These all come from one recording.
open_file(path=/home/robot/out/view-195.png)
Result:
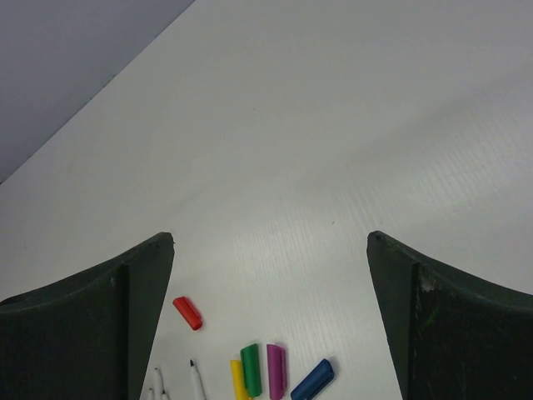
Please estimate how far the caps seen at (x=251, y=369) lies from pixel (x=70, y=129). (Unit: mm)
Approximately 577 mm
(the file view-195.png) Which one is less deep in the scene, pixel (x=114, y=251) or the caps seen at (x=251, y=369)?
The caps seen at (x=251, y=369)
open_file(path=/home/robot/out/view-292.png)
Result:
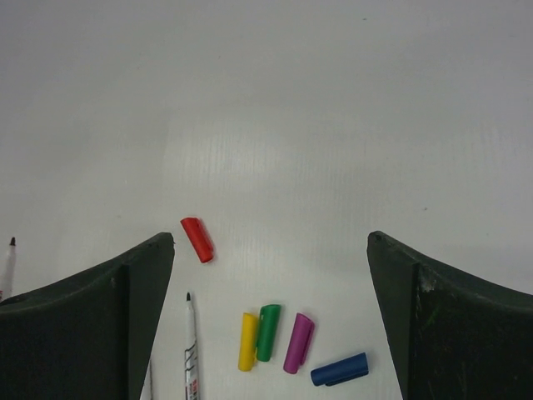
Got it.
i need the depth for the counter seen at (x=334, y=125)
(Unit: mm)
Approximately 261 mm
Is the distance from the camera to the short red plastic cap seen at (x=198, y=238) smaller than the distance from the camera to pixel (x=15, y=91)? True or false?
True
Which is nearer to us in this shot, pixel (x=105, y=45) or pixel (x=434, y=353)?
Pixel (x=434, y=353)
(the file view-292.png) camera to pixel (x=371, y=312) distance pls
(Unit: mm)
Approximately 230 mm
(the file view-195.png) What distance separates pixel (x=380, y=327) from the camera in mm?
Approximately 239 mm
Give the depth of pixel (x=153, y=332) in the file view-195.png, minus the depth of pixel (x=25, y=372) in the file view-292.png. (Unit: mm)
60 mm
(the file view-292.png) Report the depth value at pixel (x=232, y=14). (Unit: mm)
Approximately 313 mm
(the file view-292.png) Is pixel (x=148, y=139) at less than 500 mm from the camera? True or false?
True
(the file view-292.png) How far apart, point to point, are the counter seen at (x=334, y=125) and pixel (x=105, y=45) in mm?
Approximately 282 mm
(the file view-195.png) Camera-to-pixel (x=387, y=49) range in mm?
Approximately 289 mm
